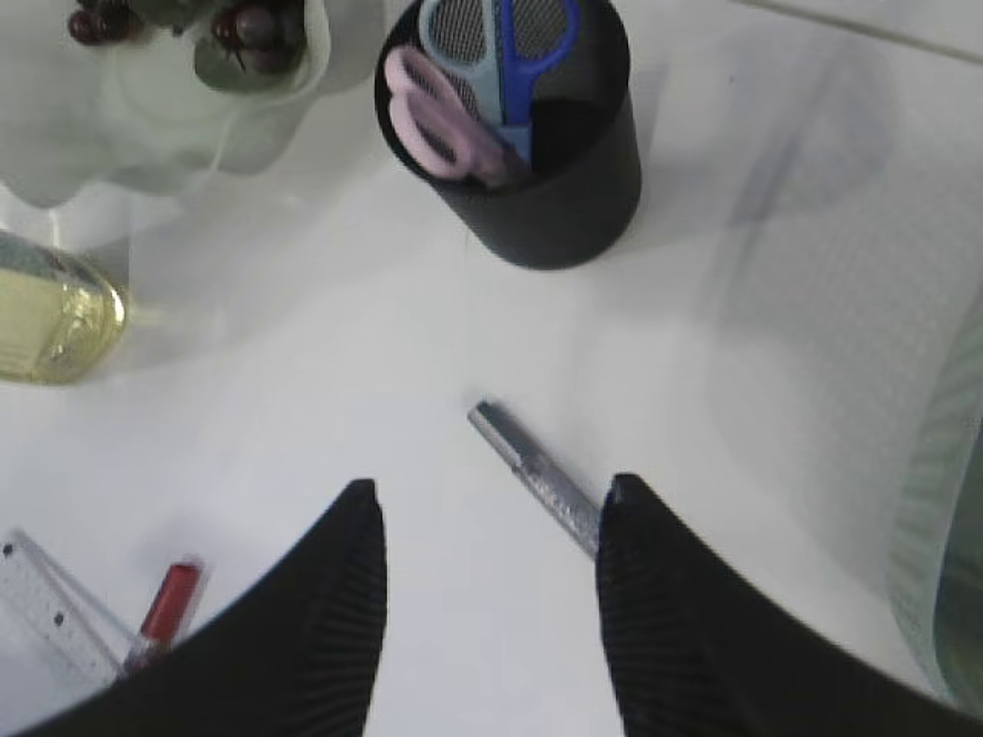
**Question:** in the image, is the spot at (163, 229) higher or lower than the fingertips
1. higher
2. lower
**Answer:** 1

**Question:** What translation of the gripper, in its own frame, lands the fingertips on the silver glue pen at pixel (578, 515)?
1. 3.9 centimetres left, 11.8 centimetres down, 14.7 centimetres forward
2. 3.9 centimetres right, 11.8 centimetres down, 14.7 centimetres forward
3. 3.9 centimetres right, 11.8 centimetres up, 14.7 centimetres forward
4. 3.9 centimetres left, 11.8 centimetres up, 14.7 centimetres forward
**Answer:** 2

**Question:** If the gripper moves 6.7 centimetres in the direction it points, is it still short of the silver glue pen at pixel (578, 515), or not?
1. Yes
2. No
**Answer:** 1

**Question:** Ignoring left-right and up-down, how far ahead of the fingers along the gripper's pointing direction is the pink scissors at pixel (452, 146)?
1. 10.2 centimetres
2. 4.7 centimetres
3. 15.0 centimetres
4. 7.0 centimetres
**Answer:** 3

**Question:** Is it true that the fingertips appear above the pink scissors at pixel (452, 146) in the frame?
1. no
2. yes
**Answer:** 1

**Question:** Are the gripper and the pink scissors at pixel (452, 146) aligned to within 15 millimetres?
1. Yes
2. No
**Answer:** 2

